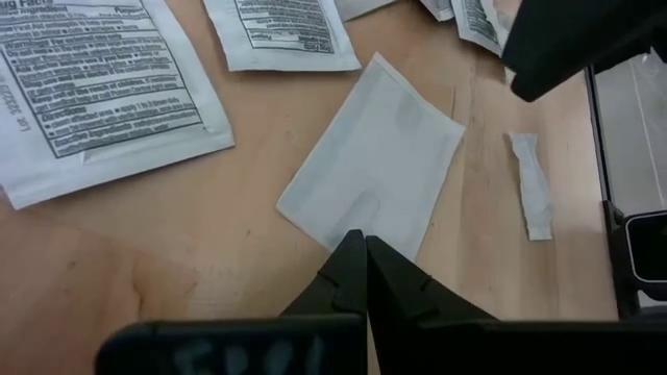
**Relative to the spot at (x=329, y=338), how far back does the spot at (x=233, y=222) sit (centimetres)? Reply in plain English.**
The distance from the camera to the spot at (x=233, y=222) minus the distance to the spot at (x=329, y=338) comes out to 6.2 cm.

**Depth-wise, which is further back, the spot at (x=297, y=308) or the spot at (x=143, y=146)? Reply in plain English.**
Between the spot at (x=297, y=308) and the spot at (x=143, y=146), the greater distance from the camera belongs to the spot at (x=143, y=146).

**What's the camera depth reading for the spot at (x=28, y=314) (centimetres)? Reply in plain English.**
From where the picture was taken, the spot at (x=28, y=314) is about 7.0 cm away.

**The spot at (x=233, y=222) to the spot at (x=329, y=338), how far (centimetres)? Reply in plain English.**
A string stretched from the spot at (x=233, y=222) to the spot at (x=329, y=338) would measure 6.9 cm.

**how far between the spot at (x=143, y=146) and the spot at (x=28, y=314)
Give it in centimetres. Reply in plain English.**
Taking depth into account, the spot at (x=143, y=146) and the spot at (x=28, y=314) are 4.3 cm apart.

